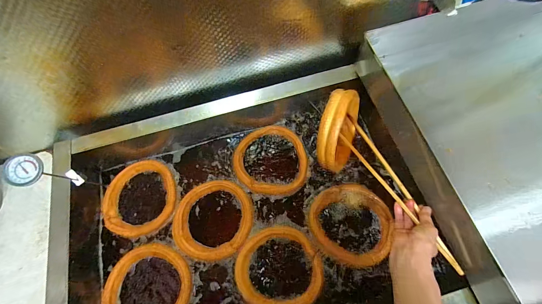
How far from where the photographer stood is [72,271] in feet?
1.728

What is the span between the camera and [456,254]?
47.6cm

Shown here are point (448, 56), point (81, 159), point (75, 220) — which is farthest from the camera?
point (448, 56)

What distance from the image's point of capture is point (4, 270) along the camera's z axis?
0.548 m

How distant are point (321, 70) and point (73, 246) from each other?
0.712 meters

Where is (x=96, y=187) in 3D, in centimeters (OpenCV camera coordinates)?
(-45.2, 9.3, 67.2)

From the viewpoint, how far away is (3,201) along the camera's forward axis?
2.054 ft

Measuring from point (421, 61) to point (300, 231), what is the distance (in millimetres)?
645

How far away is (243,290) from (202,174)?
0.978 feet

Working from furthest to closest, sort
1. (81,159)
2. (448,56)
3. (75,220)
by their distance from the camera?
(448,56)
(81,159)
(75,220)

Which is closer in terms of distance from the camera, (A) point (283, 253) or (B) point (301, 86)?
(A) point (283, 253)

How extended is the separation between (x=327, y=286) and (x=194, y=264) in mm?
303

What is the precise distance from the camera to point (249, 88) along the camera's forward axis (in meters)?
0.692

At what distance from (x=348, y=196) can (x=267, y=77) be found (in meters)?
0.368

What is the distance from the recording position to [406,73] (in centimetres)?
81.8

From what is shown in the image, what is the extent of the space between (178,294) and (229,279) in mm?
114

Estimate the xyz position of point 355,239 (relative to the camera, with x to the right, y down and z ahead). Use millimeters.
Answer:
(198, 206, 605)

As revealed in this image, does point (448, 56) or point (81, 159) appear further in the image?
point (448, 56)

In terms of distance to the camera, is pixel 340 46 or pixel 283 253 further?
pixel 340 46

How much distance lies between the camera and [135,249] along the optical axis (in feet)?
2.006

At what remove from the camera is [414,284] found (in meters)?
0.378

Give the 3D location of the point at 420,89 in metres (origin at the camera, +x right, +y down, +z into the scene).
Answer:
(0.500, -0.209, 0.866)

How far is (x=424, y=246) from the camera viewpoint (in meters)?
0.416
